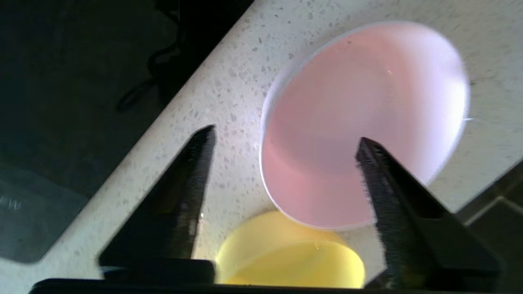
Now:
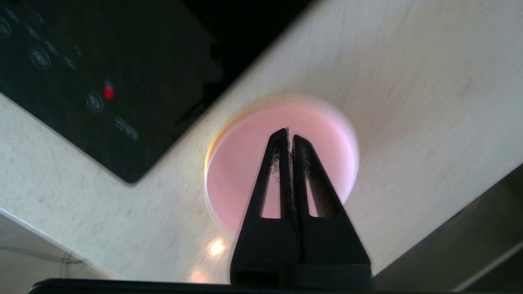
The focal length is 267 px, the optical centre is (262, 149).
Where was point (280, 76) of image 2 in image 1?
[224, 94]
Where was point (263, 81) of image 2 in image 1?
[200, 104]
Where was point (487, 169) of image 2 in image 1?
[484, 173]
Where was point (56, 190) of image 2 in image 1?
out of view
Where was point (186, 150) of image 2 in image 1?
[104, 206]
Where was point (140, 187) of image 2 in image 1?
[50, 258]
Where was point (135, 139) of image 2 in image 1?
[16, 209]
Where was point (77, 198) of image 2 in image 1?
out of view
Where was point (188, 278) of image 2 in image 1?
out of view
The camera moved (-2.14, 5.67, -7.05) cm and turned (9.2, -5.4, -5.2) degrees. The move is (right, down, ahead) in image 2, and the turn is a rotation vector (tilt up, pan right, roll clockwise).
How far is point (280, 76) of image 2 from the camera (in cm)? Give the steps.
In image 1: (224, 94)
Lens distortion: small
Corrected for the turn = (224, 94) rotated by (-9.2, 5.4, 5.2) degrees = (253, 136)
Parallax in y = 136 - 76 = 60 px
Pixels from centre = 136 - 149 = -13 px
Depth = (focal length · move down - pixels from centre · move ahead) / parallax = (267 · 5.67 - (-13) · (-7.05)) / 60 = (1513.89 - 91.65) / 60 = 1422.24 / 60 = 23.7 cm
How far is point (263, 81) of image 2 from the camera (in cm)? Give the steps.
In image 1: (200, 104)
Lens distortion: small
Corrected for the turn = (200, 104) rotated by (-9.2, 5.4, 5.2) degrees = (229, 144)
Parallax in y = 144 - 81 = 63 px
Pixels from centre = 144 - 149 = -5 px
Depth = (focal length · move down - pixels from centre · move ahead) / parallax = (267 · 5.67 - (-5) · (-7.05)) / 63 = (1513.89 - 35.25) / 63 = 1478.64 / 63 = 23.5 cm
